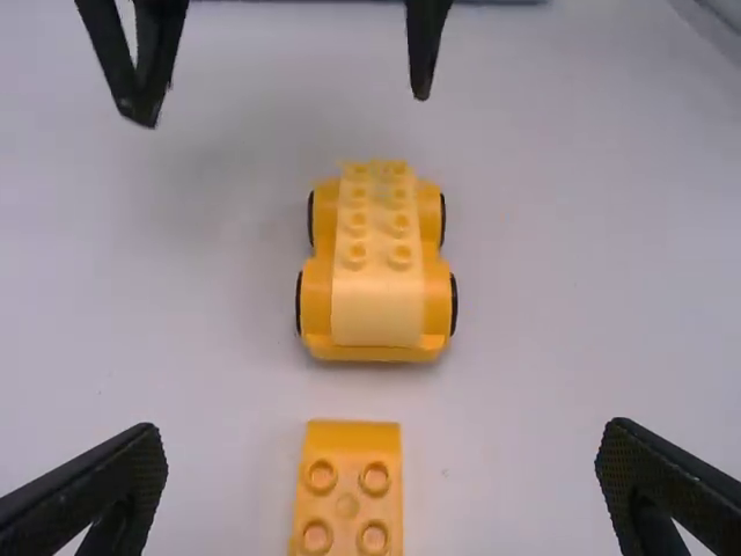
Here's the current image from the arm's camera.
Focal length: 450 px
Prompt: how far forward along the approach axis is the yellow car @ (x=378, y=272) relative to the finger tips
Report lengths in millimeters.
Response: 73mm

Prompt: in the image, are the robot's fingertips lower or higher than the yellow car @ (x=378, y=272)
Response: lower

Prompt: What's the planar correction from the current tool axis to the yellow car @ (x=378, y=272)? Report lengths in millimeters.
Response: left: 1mm, then up: 6mm

